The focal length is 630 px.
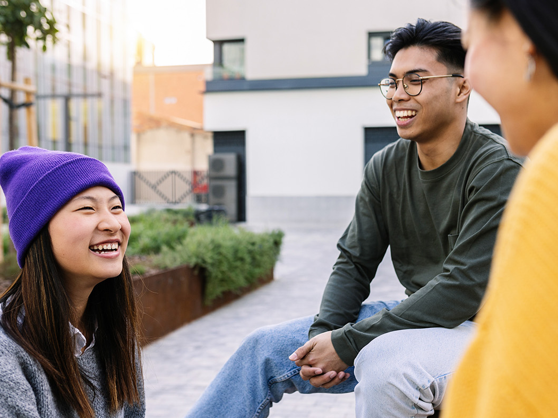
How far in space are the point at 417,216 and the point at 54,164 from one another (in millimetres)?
1399

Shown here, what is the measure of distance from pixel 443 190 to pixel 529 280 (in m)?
1.72

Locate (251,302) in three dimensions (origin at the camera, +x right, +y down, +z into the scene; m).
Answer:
(-0.34, 1.15, 7.67)

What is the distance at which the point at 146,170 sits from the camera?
37.4m

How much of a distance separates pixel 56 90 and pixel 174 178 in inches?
269

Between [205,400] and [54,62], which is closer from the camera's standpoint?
[205,400]

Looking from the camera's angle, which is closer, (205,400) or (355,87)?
(205,400)

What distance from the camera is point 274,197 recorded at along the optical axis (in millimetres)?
21286

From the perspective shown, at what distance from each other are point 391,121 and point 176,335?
51.1ft

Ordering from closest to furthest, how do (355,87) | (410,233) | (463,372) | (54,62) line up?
(463,372)
(410,233)
(355,87)
(54,62)

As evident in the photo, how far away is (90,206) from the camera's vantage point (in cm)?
204

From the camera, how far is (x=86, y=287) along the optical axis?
211 centimetres

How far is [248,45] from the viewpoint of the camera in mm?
20833

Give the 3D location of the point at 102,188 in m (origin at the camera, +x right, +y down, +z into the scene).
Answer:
(-0.58, -0.07, 2.10)

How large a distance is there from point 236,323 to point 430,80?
4571mm

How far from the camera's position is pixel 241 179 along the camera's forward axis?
72.7ft

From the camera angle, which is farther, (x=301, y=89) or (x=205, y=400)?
(x=301, y=89)

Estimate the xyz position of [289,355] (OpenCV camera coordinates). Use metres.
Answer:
(0.04, 0.54, 2.33)

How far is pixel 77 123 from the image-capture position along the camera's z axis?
31406mm

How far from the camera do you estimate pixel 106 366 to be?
216 cm

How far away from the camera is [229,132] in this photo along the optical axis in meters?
22.2

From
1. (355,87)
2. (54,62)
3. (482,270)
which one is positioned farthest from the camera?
(54,62)

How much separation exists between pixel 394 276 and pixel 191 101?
120ft
